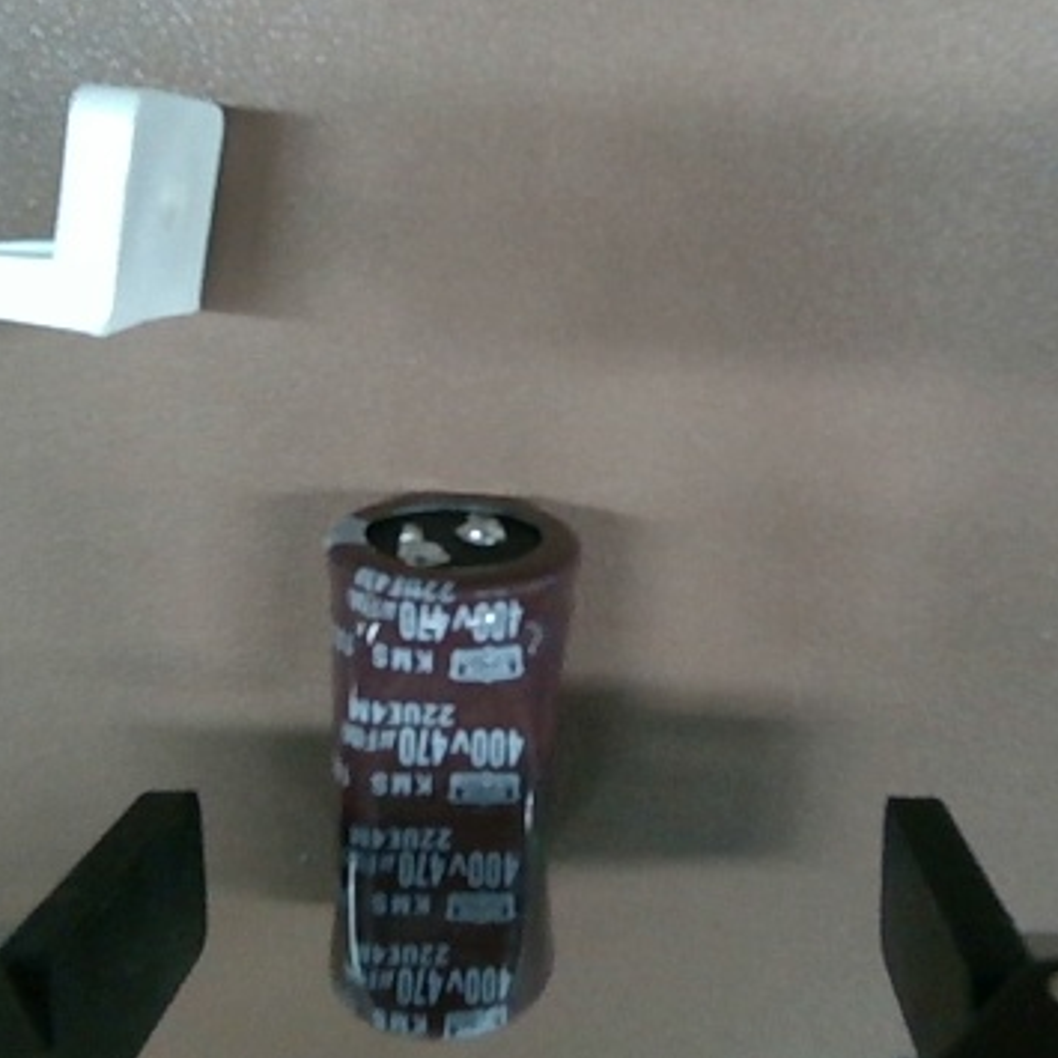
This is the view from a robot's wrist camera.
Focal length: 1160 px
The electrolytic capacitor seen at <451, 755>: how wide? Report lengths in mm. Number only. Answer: 25
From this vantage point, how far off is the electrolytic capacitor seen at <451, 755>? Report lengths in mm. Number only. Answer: 132
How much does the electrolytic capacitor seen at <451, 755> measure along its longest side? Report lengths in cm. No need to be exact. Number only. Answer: 7
